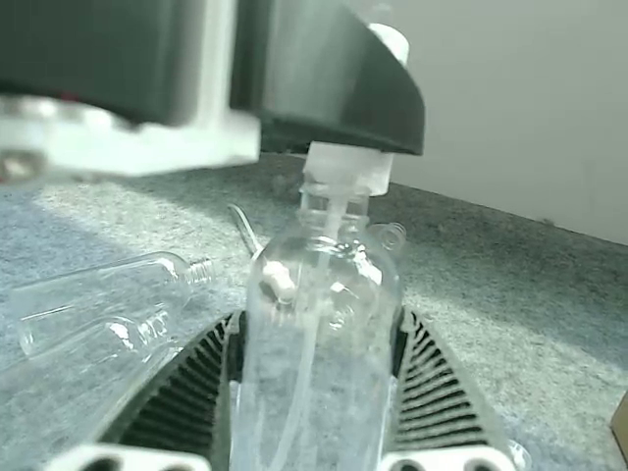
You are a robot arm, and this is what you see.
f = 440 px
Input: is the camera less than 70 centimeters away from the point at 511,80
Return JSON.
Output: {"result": true}
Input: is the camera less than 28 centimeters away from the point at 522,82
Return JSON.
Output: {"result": false}
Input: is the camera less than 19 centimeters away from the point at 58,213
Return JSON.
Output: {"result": false}
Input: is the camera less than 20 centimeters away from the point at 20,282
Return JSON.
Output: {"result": false}
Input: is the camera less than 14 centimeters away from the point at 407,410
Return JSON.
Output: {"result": true}
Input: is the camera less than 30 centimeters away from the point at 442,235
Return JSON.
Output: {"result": false}
